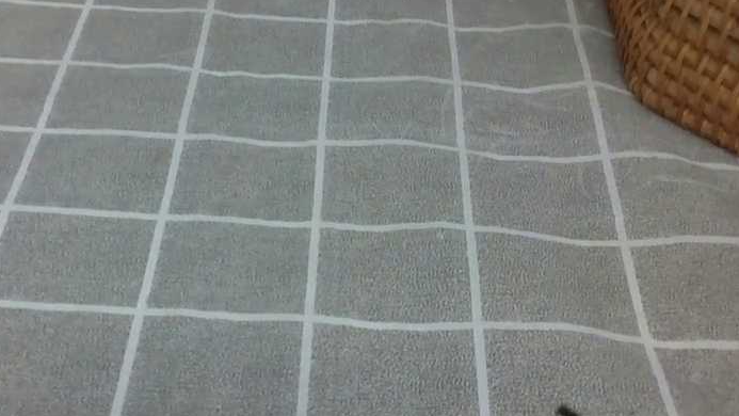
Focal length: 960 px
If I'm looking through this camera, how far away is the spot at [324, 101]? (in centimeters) 34.6
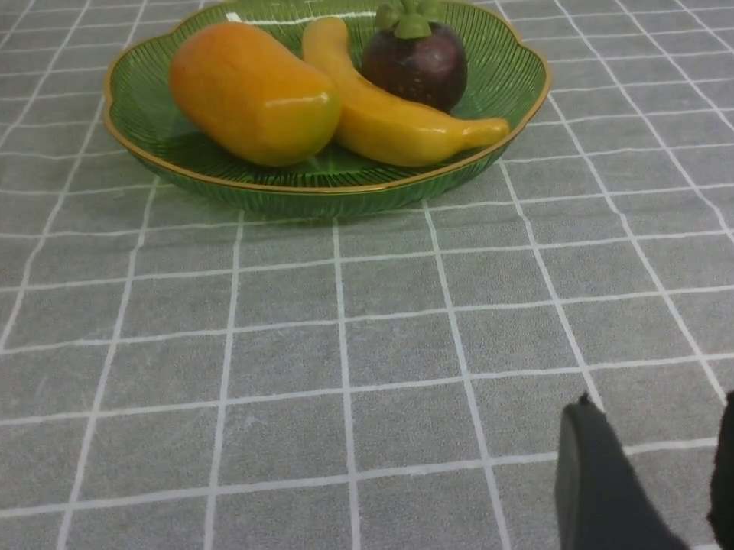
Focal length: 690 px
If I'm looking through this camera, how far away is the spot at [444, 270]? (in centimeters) 32.9
